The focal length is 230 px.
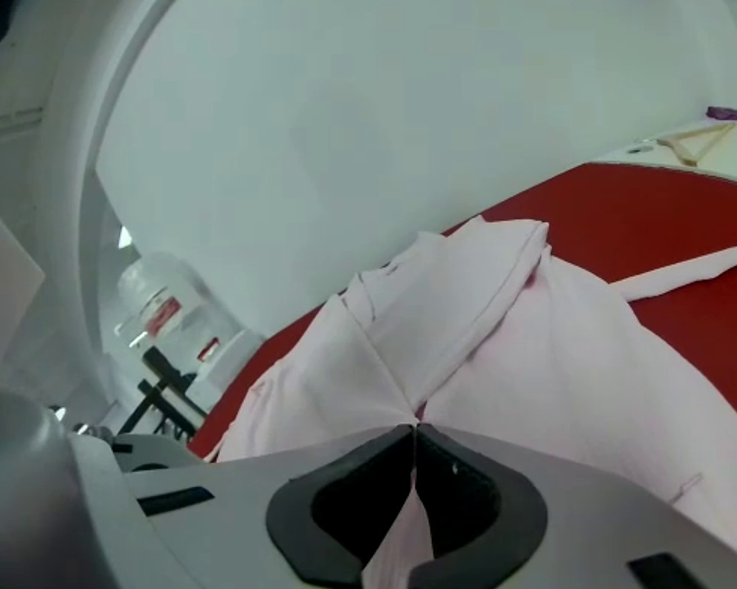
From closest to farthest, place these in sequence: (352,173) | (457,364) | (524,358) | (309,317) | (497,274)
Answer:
(524,358)
(457,364)
(497,274)
(352,173)
(309,317)

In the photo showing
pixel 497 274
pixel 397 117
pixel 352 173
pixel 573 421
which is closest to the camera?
pixel 573 421

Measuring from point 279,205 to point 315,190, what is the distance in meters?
0.12

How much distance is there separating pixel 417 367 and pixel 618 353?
0.14m

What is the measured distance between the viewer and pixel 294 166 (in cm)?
57.7

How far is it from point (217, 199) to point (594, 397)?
93.2 centimetres

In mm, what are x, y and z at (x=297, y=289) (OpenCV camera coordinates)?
(-237, -19, 758)

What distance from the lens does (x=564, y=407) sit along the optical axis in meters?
0.08

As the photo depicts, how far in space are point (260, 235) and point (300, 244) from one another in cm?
14.1

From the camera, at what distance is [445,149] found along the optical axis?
18.45 inches

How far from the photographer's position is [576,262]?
16.1 centimetres

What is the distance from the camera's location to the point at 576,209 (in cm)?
23.2

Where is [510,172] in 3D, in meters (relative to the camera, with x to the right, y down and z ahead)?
(0.323, -0.303, 0.444)

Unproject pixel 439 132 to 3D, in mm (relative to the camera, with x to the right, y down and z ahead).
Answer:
(149, -380, 455)

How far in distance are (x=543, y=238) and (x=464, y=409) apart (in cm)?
18.2

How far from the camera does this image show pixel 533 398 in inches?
3.80

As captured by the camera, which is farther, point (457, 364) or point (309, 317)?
point (309, 317)

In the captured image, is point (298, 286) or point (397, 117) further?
point (298, 286)

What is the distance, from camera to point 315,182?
0.58 metres

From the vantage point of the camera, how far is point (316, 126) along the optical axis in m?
0.52

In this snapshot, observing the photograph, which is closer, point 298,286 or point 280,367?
point 280,367

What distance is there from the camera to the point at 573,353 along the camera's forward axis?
9.5 cm

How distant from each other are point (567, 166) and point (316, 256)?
0.72 meters
